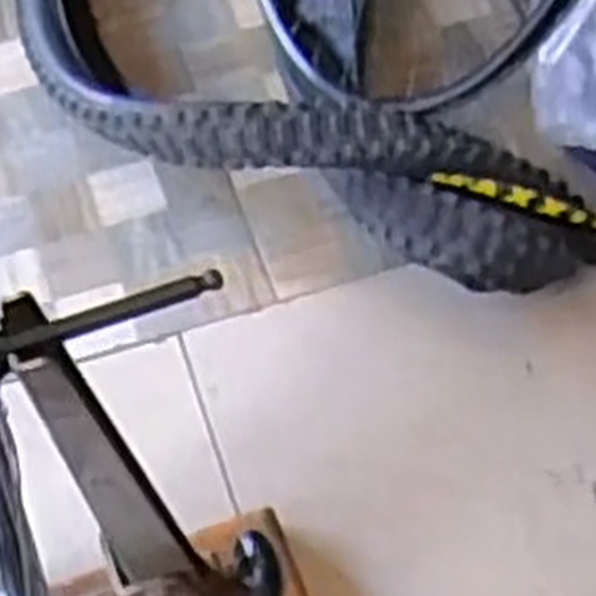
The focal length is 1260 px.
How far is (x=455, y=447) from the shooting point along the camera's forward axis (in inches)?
43.77

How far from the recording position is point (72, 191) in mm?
1238

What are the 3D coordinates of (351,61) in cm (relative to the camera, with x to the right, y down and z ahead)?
(5.2, -23.4, 125.4)

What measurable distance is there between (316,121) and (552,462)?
35.6cm

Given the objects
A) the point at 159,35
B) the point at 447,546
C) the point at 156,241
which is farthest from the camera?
the point at 159,35

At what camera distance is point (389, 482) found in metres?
1.096

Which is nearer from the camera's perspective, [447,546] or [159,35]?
[447,546]

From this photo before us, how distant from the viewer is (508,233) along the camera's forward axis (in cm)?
108.0

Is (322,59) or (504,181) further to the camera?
(322,59)

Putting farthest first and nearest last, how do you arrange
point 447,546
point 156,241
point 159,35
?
point 159,35, point 156,241, point 447,546

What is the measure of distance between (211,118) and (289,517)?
0.348 metres

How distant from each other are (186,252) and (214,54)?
0.244 m

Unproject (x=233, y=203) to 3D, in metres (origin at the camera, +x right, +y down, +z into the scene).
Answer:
(-0.062, -0.091, 1.224)

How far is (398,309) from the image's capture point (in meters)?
1.178

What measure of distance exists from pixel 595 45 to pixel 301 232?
33.5cm

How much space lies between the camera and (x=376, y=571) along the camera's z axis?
104.8 cm

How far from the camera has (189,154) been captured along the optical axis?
3.632 feet

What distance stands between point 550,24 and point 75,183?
1.637 ft

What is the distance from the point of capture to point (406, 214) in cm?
110.9

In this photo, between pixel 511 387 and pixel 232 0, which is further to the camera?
pixel 232 0

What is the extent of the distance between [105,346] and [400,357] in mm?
271

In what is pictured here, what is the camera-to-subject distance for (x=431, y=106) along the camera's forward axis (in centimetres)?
110.2

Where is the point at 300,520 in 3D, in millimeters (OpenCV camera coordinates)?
(2, 189, 1070)
